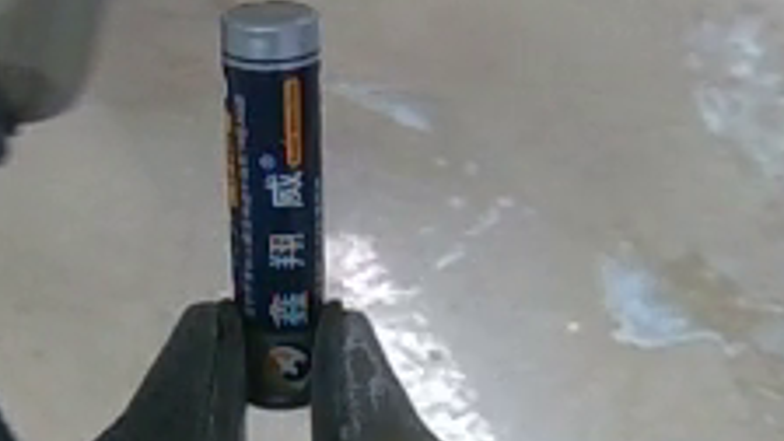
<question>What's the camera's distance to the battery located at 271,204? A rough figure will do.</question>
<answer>14 cm.</answer>
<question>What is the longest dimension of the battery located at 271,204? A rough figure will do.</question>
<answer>4 cm.</answer>
